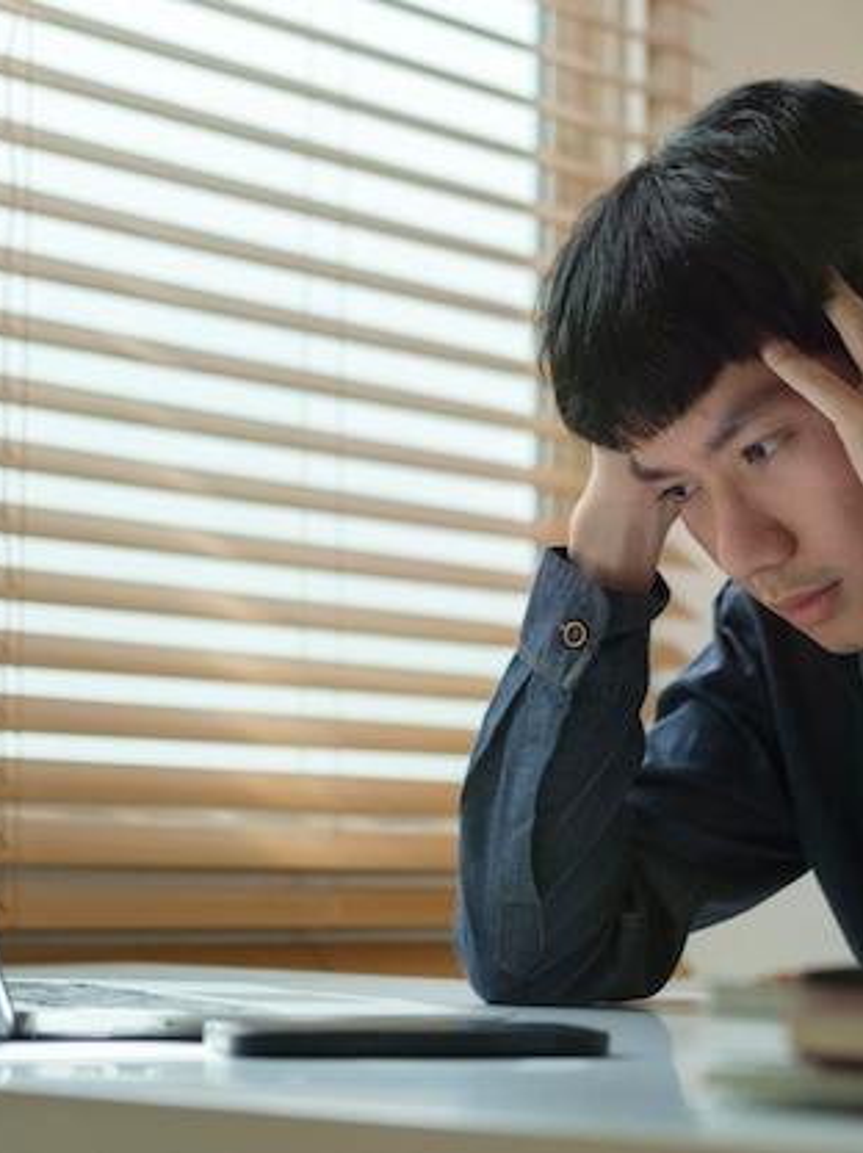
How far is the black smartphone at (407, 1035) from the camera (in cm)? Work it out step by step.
Opposite edges: (204, 1035), (610, 1038)
True span parallel to the image plane ≈ 15.1 cm
Span in pixels = sqrt((610 - 204)^2 + (1038 - 1035)^2) = 406 px
Focal length ≈ 2380 px
Distance = focal length * true span / span in pixels = 2380 * 15.1 / 406 = 88.5 cm
